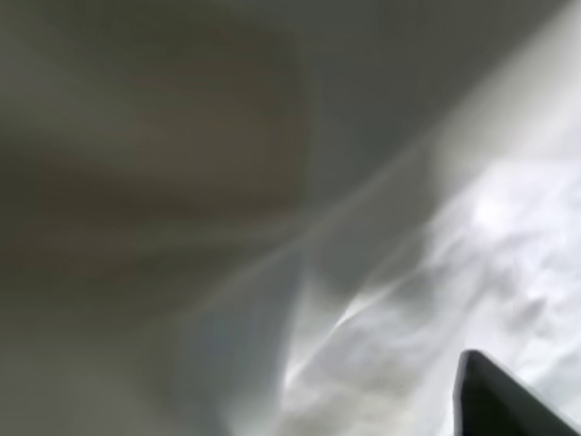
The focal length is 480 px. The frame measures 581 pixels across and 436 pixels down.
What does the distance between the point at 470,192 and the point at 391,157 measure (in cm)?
2.6

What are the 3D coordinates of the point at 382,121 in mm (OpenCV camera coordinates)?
(18, -18, 90)

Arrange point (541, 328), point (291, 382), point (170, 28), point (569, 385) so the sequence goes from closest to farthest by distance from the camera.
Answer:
1. point (170, 28)
2. point (291, 382)
3. point (541, 328)
4. point (569, 385)

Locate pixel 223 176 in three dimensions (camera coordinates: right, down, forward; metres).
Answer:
(-0.011, -0.007, 0.081)

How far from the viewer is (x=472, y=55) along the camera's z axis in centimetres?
9.2

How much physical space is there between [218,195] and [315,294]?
0.110 ft

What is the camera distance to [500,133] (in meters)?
0.104

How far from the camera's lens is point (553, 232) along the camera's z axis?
0.429 ft

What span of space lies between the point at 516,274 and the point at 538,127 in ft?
0.145

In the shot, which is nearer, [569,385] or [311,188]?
[311,188]

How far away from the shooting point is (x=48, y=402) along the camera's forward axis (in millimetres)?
86

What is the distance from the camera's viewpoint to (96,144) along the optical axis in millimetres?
70

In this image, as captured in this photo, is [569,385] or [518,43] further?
[569,385]

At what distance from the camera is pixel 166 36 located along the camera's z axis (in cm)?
6.7

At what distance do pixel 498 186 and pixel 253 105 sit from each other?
66 mm

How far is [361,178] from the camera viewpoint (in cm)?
9.4

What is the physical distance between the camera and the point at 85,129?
0.068 meters

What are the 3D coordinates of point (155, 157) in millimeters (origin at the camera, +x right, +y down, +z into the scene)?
(-20, -9, 75)

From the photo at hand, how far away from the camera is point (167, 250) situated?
0.083 m

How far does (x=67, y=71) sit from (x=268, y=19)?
0.095 ft

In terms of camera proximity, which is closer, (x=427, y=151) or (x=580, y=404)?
(x=427, y=151)

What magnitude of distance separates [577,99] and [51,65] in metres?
0.111

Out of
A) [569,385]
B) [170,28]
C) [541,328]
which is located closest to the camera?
[170,28]
